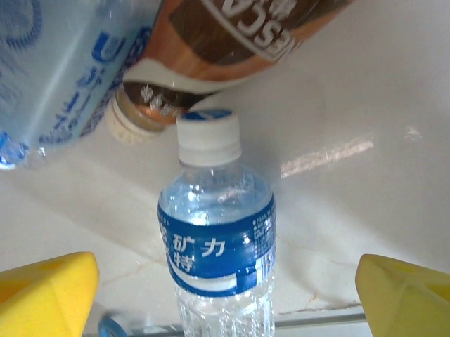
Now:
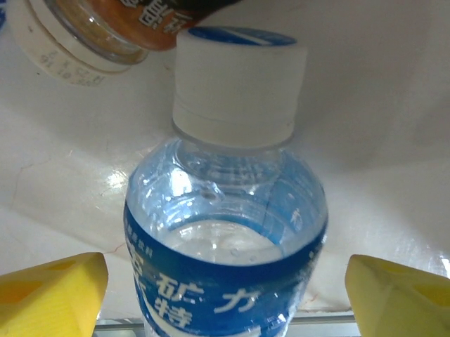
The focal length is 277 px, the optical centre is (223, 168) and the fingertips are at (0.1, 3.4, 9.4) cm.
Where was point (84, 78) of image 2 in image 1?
[137, 142]
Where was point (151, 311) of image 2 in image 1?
[173, 266]
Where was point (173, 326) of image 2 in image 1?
[184, 271]
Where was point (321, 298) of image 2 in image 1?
[320, 296]
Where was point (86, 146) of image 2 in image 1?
[139, 182]
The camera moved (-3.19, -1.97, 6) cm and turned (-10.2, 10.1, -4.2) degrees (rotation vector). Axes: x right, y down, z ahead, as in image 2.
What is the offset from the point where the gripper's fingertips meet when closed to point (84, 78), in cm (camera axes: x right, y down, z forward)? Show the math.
In image 1: (137, 142)
Lens distortion: small
With the camera's turn undone = (137, 142) rotated by (10.2, -10.1, 4.2) degrees = (80, 78)
Parallax in x = 80 - 84 = -4 px, too small to triangulate
Estimated depth: about 7.4 cm
Right of the camera = (x - centre x) * depth / focal length = (84 - 223) * 7.4 / 277 = -3.7 cm
Down from the camera = (y - centre y) * depth / focal length = (78 - 168) * 7.4 / 277 = -2.4 cm
From the fingertips = (right, down, depth) - fingertips = (-3.7, -2.4, 7.4) - (0.1, 3.4, 9.4) = (-3.8, -5.8, -2.0) cm
Between the fingers? no
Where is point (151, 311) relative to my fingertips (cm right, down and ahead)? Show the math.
In image 1: (173, 266)
Lens distortion: small
With the camera's turn undone = (173, 266) rotated by (10.2, -10.1, 4.2) degrees = (118, 211)
Parallax in y = 211 - 311 = -100 px
Pixels from centre = 211 - 168 = 43 px
Depth = (focal length * move down - pixels from centre * move ahead) / parallax = (277 * (-1.97) - 43 * 6) / (-100) = (-545.69 - 258) / (-100) = -803.69 / (-100) = 8.0 cm
Right of the camera = (x - centre x) * depth / focal length = (151 - 223) * 8.0 / 277 = -2.1 cm
Down from the camera = (y - centre y) * depth / focal length = (311 - 168) * 8.0 / 277 = 4.1 cm
From the fingertips = (right, down, depth) - fingertips = (-2.1, 4.1, 8.0) - (0.1, 3.4, 9.4) = (-2.2, 0.7, -1.4) cm
Between the fingers? maybe
